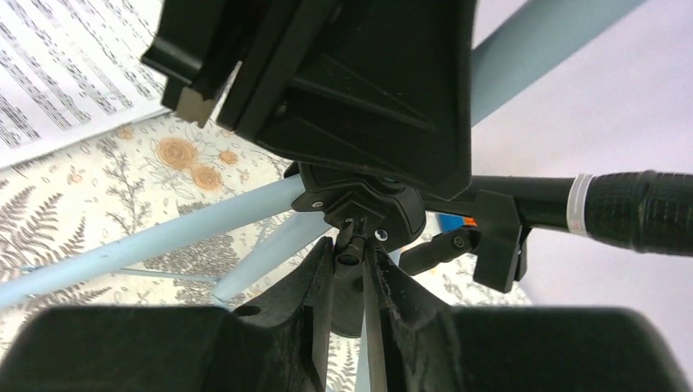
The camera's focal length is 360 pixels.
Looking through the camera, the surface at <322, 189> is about 13.4 centimetres away.
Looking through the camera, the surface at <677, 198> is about 17.3 centimetres away.
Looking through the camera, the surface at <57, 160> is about 32.5 centimetres away.
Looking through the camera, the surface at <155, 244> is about 15.4 centimetres away.
